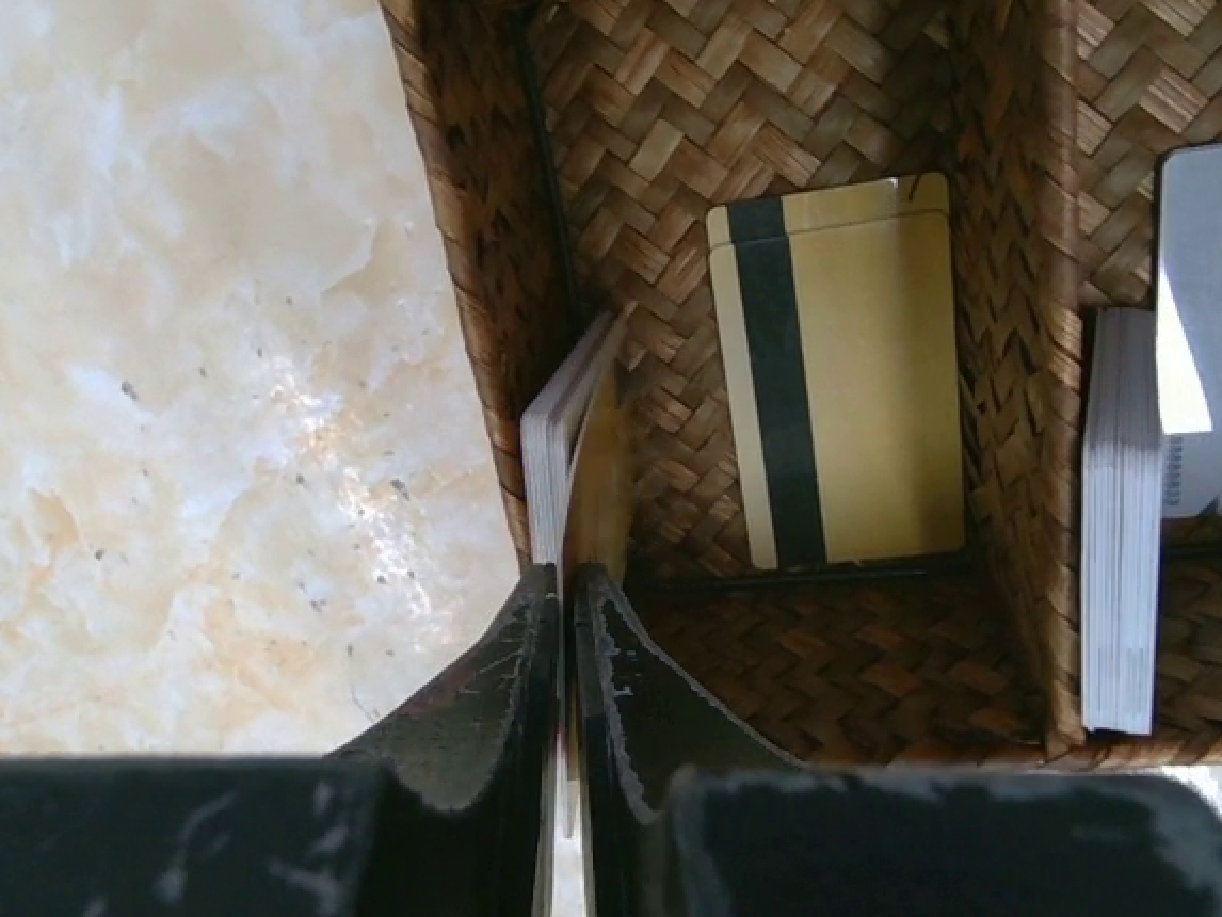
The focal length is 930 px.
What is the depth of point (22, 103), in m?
0.238
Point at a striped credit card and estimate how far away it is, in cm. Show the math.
Pixel: (828, 256)
Endpoints: (825, 190), (860, 559)
Size in pixels = √((860 - 825)² + (559 - 190)²) = 371 px
Actual size ≈ 9.3 cm
Distance = focal length · actual size / size in pixels = 930 · 9.3 / 371 = 23.3 cm
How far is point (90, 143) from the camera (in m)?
0.239
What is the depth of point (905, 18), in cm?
19.3
